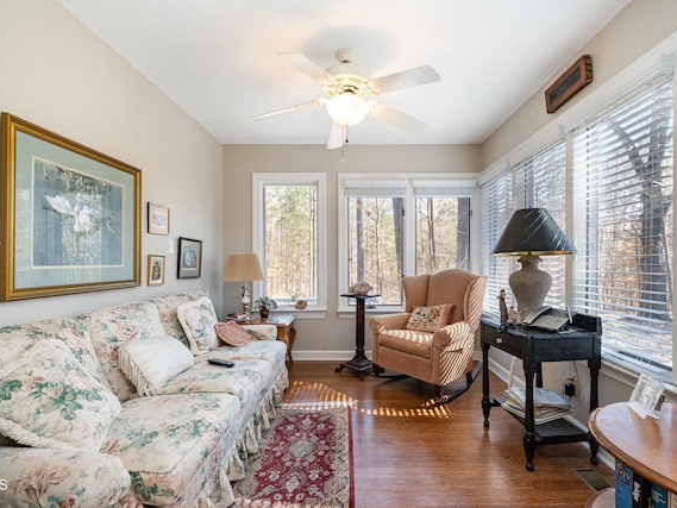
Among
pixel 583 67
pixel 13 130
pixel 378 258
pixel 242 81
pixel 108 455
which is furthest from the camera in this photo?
pixel 378 258

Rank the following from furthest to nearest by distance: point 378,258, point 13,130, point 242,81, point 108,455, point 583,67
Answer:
point 378,258 > point 242,81 > point 583,67 > point 13,130 > point 108,455

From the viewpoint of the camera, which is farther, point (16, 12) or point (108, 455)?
point (16, 12)

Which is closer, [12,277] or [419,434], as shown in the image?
[12,277]

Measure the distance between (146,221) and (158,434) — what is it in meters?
1.79

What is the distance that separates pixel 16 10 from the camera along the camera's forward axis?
5.41 ft

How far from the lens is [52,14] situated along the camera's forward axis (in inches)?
73.0

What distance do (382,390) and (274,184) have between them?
2.70m

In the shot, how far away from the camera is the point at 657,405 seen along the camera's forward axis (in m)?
1.17

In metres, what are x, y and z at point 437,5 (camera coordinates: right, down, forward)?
(0.55, -1.37, 1.83)

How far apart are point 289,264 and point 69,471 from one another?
10.6 ft

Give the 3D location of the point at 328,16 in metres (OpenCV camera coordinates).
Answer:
(-0.05, -1.37, 1.92)

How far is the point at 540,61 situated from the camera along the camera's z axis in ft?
7.65

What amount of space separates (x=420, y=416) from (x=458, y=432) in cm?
32

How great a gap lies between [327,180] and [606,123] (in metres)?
2.76

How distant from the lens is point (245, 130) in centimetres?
371

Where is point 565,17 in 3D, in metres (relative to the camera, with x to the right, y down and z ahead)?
(1.33, -1.38, 1.91)

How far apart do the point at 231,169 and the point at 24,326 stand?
118 inches

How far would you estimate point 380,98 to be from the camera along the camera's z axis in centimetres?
294

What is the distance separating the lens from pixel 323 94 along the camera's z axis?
9.41 ft

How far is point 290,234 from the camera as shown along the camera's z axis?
422 centimetres

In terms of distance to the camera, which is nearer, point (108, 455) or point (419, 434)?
point (108, 455)

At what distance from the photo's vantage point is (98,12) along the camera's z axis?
77.4 inches
